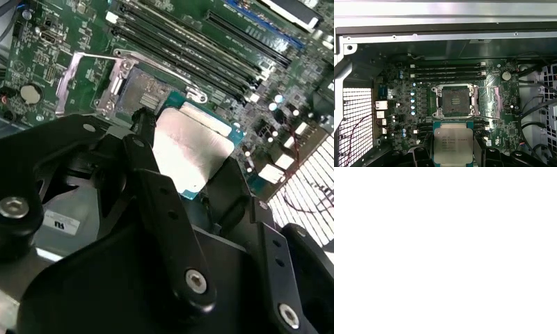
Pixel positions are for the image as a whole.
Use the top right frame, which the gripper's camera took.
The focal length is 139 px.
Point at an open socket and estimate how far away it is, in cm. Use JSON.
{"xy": [454, 100], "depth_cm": 30.0}
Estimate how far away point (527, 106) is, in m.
0.321
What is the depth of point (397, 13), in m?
0.321
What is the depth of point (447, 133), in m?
0.150
